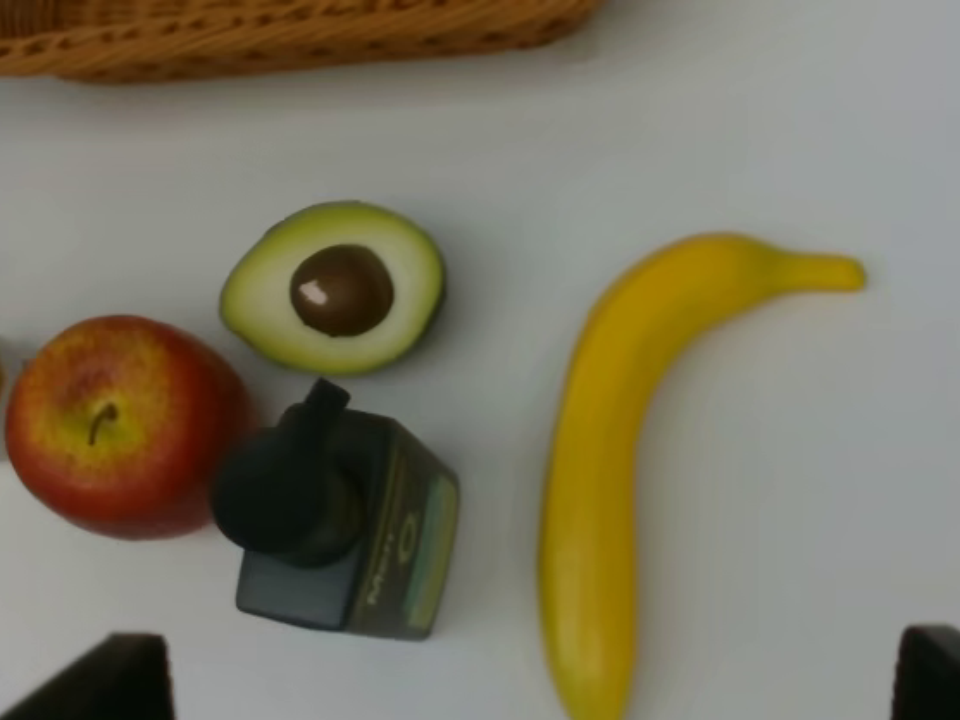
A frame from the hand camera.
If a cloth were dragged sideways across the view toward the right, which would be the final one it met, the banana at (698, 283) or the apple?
the banana

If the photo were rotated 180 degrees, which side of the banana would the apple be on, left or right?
right

